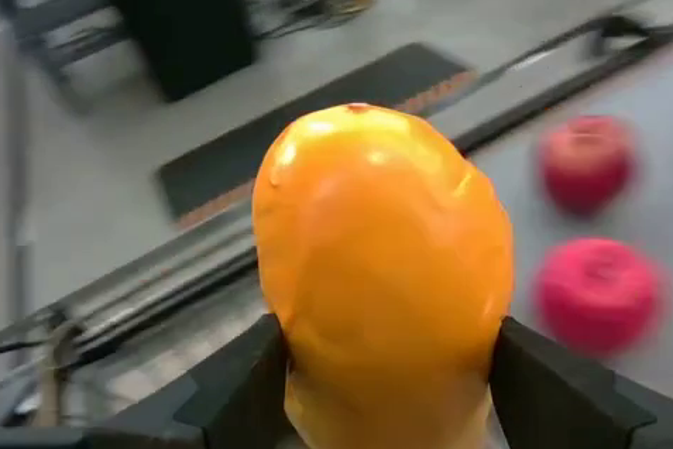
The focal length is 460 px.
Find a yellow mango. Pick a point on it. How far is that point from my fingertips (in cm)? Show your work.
Where the fingertips would meet: pixel (388, 336), depth ≈ 11.0 cm
Yellow mango: pixel (384, 285), depth ≈ 8.7 cm
Ahead = object depth - fingertip depth = 8.7 - 11.0 = -2.3 cm
Right of the fingertips ≈ -0.3 cm
Down from the fingertips ≈ -1.3 cm
Straight-line distance = √(ahead² + right² + down²) = √((-2.3)² + (-0.3)² + (-1.3)²) = 2.7 cm
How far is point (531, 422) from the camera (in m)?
0.08
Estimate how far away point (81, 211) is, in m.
1.93
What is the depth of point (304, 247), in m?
0.09
